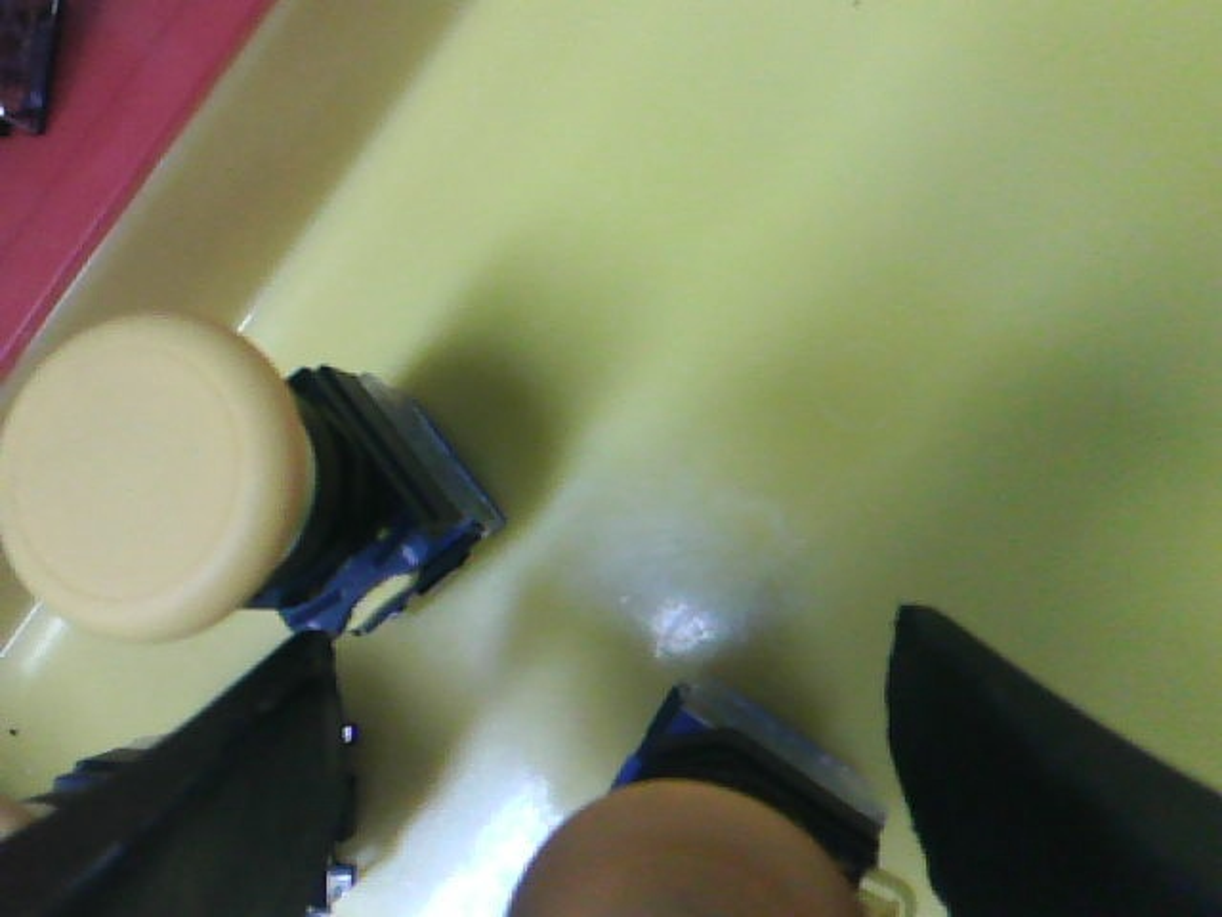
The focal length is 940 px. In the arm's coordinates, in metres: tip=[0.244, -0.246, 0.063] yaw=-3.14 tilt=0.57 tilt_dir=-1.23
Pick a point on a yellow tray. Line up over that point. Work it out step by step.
Yellow tray: pixel (821, 251)
Where the gripper would land: (687, 668)
Gap right in the image: about 0.027 m
Gap up in the image: about 0.074 m
Image right, in the arm's axes = (cos(yaw), sin(yaw)) = (cos(-3.14), sin(-3.14)) = (-1.000, -0.002)
Image up, in the arm's axes = (-sin(yaw), cos(yaw)) = (0.002, -1.000)
Move = gap right * image right + gap up * image up = 0.027 * (-1.000, -0.002) + 0.074 * (0.002, -1.000) = (-0.027, -0.074) m
Goal = tip + move = (0.244, -0.246) + (-0.027, -0.074) = (0.217, -0.320) m
Distance to move = sqrt((-0.027)^2 + (-0.074)^2) = 0.079 m
Lined up before the move (within 0.02 m)? 0.079 >= 0.02, so no
